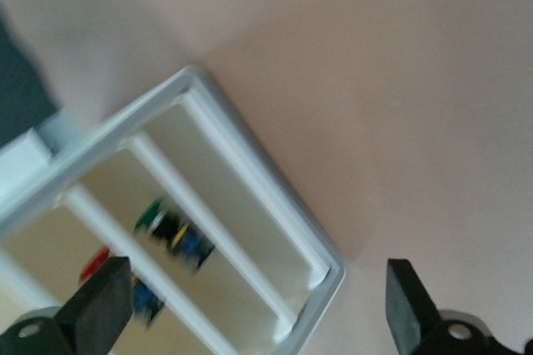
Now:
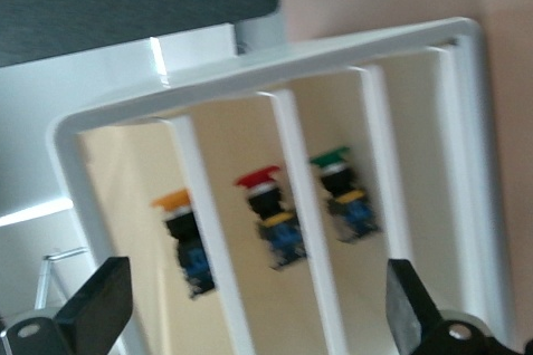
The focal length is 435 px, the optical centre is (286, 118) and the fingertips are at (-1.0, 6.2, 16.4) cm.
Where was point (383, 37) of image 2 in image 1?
[136, 108]
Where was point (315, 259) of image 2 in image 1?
[173, 301]
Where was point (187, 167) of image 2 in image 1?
[23, 293]
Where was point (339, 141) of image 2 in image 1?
[150, 197]
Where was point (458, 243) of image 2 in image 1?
[277, 223]
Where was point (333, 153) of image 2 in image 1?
[151, 209]
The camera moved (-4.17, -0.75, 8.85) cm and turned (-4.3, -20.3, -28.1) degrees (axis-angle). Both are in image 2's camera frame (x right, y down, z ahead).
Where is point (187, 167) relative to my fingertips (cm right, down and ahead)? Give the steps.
Same point in image 1: (23, 293)
Lens distortion: small, but the parallax is too slight for a reliable depth
Depth ≈ 26.4 cm
Right of the camera = (x − centre x) × depth ÷ focal length = (187 − 286) × 26.4 ÷ 435 = -6.0 cm
Down from the camera = (y − centre y) × depth ÷ focal length = (167 − 118) × 26.4 ÷ 435 = 3.0 cm
From the fingertips = (right, down, depth) − fingertips = (-6.0, 3.0, 26.4) − (-1.0, 6.2, 16.4) = (-5.0, -3.2, 10.0) cm
Between the fingers? no
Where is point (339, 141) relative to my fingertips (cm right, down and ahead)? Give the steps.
Same point in image 1: (150, 197)
Lens distortion: small
With the camera's turn undone = (150, 197) rotated by (4.3, 20.3, 28.1) degrees = (291, 128)
Disparity in x = 291 − 339 = -48 px
Pixels from centre = 291 − 286 = 5 px
Depth = (focal length × move right − pixels from centre × move ahead) ÷ disparity = (435 × (-4.17) − 5 × 8.85) ÷ (-48) = (-1813.95 − 44.25) ÷ (-48) = -1858.2 ÷ (-48) = 38.7 cm
Right of the camera = (x − centre x) × depth ÷ focal length = (339 − 286) × 38.7 ÷ 435 = 4.7 cm
Down from the camera = (y − centre y) × depth ÷ focal length = (141 − 118) × 38.7 ÷ 435 = 2.0 cm
From the fingertips = (right, down, depth) − fingertips = (4.7, 2.0, 38.7) − (-1.0, 6.2, 16.4) = (5.7, -4.2, 22.3) cm
Between the fingers? no
